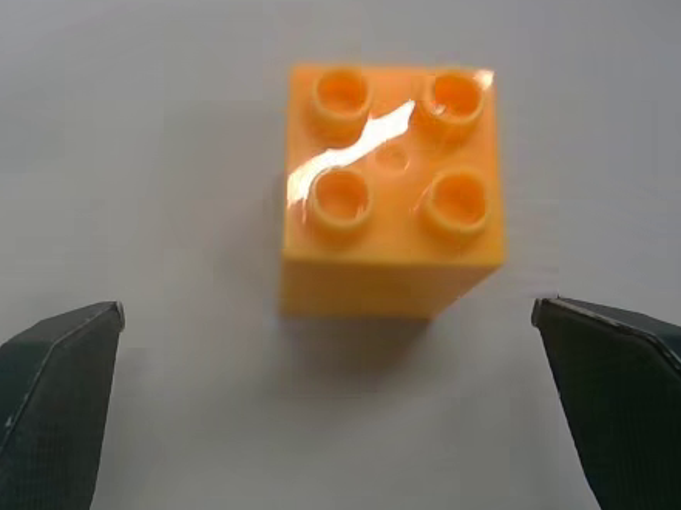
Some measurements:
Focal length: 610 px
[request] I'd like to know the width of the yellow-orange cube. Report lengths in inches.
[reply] 1.2 inches
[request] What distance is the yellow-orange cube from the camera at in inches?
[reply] 3.6 inches
